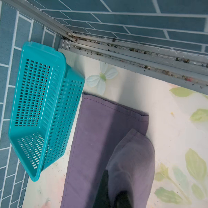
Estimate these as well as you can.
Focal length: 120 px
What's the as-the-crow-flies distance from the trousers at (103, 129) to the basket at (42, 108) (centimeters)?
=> That's roughly 32.5 cm.
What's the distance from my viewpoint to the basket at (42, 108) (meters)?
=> Around 0.506 m.
